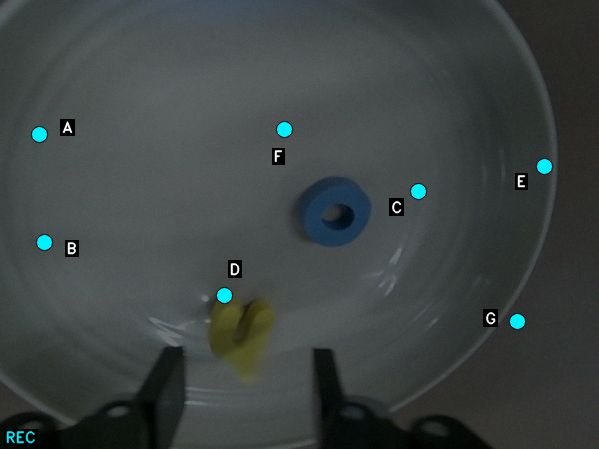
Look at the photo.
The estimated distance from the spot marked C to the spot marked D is 84 millimetres.
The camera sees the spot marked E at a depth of 154 millimetres.
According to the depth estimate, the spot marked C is 175 millimetres from the camera.
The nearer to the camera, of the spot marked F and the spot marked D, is the spot marked F.
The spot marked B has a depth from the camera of 154 millimetres.
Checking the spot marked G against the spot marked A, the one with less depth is the spot marked A.
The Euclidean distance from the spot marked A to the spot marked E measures 159 millimetres.
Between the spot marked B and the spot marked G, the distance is 211 millimetres.
